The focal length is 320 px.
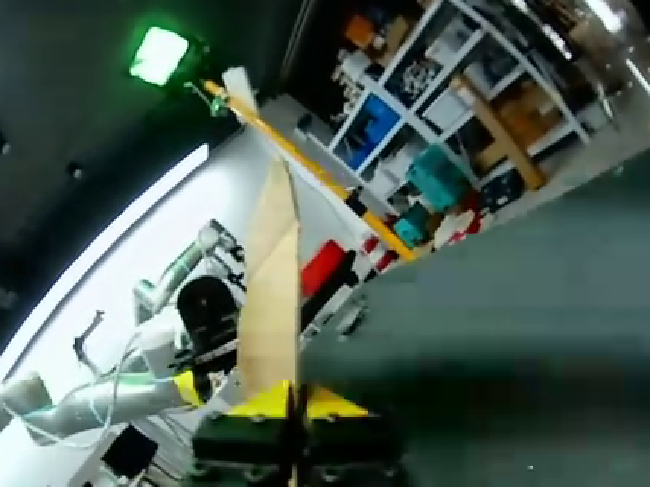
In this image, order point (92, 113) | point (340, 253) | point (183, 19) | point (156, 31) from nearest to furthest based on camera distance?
1. point (156, 31)
2. point (340, 253)
3. point (183, 19)
4. point (92, 113)

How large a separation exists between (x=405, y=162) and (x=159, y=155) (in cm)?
265.0

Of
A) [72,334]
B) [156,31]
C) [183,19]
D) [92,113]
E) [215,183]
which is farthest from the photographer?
[215,183]

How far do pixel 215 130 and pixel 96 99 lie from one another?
1.586m

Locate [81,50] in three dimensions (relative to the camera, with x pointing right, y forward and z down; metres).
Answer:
(-1.725, 1.503, -1.472)

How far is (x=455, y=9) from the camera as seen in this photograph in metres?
1.776

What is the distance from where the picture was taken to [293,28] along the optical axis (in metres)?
2.868

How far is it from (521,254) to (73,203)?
3.817 meters

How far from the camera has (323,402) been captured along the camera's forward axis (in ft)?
0.317

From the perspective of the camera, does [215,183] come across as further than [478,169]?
Yes

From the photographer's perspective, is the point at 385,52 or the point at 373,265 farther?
the point at 373,265

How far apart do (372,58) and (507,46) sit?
3.896 feet

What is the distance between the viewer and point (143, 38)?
2.796ft

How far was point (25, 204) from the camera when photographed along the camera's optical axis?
1983 mm

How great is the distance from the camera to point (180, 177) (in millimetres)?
3072

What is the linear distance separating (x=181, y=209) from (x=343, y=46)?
2429 mm

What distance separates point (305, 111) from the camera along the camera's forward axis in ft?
12.458

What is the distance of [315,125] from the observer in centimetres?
371.3

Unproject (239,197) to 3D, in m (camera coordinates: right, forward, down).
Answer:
(-0.933, 3.410, -0.519)

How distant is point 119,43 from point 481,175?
10.820 feet

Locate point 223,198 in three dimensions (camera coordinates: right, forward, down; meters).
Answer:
(-1.109, 3.350, -0.501)

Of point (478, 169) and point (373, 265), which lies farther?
point (373, 265)

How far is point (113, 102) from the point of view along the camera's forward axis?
87.01 inches
